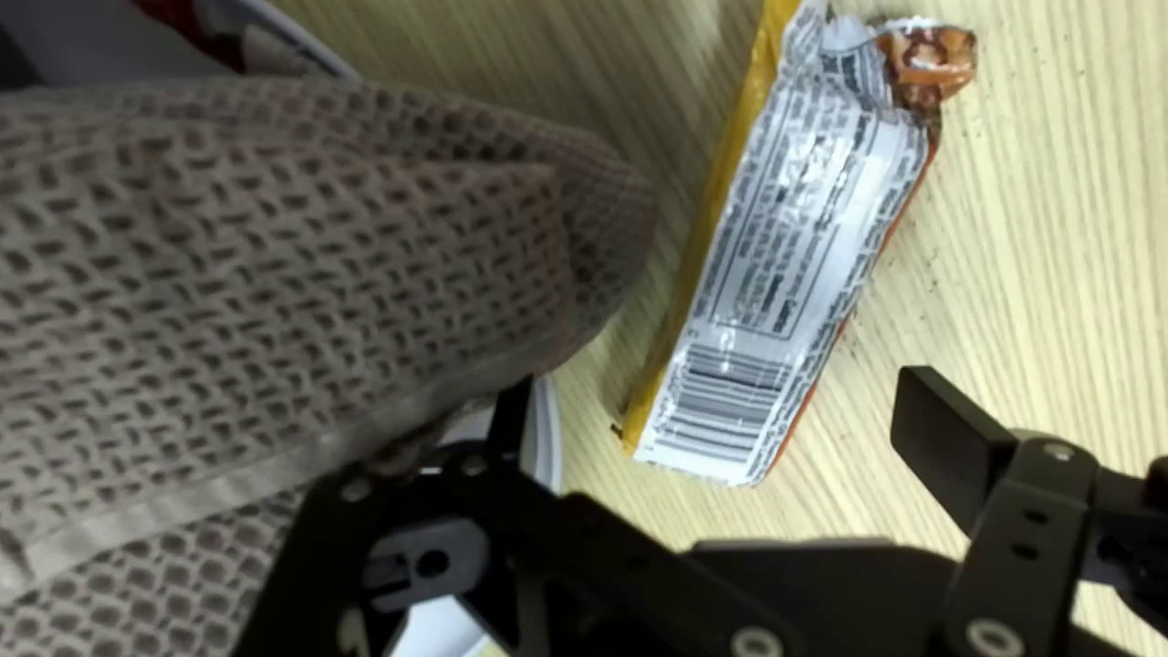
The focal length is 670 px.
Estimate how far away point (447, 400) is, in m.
0.125
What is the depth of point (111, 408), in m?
0.100
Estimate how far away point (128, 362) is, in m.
0.099
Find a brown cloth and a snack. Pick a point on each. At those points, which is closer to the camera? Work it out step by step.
Brown cloth: at (310, 252), depth: about 10.7 cm
Snack: at (833, 130), depth: about 12.9 cm
Compare the depths: 10.7 < 12.9
Closer: brown cloth
